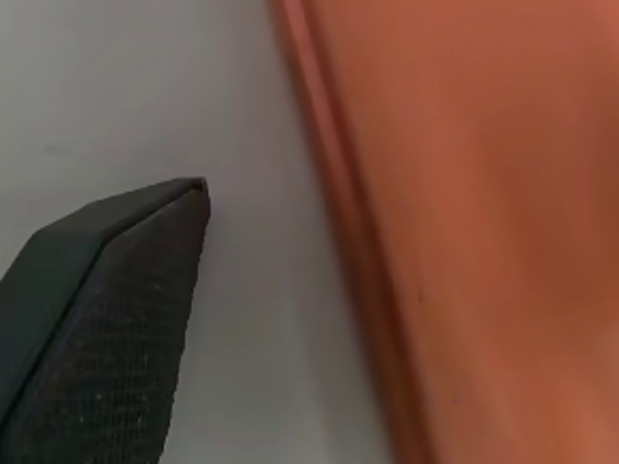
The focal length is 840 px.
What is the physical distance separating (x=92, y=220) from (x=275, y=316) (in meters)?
0.027

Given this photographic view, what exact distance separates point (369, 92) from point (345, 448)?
0.140ft

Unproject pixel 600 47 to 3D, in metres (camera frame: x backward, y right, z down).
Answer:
(-0.120, 0.044, -0.028)

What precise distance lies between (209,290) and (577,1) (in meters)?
0.069

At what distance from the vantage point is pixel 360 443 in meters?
0.104

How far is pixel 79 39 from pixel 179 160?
0.060 ft

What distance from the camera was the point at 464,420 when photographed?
9.9 cm

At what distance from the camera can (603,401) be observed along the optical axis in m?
0.108

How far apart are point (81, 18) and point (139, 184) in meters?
0.021

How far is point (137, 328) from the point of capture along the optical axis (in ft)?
0.267

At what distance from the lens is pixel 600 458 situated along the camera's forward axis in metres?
0.106

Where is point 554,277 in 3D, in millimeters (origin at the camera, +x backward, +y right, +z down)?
(-108, 32, 6)

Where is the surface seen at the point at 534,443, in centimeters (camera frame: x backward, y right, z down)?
(-10.3, 2.8, 2.6)

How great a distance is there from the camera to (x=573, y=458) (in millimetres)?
105

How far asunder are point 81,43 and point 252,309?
0.121 feet

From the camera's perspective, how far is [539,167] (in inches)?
4.33

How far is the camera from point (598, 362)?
10.9 centimetres

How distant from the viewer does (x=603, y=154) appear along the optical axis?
0.379 feet
